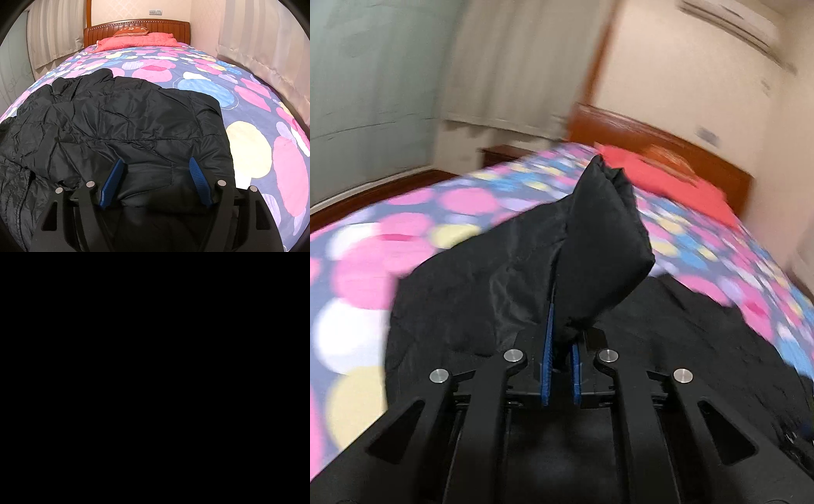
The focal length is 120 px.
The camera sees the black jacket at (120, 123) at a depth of 14cm.
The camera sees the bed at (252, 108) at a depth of 21cm.
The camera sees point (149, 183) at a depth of 9cm.
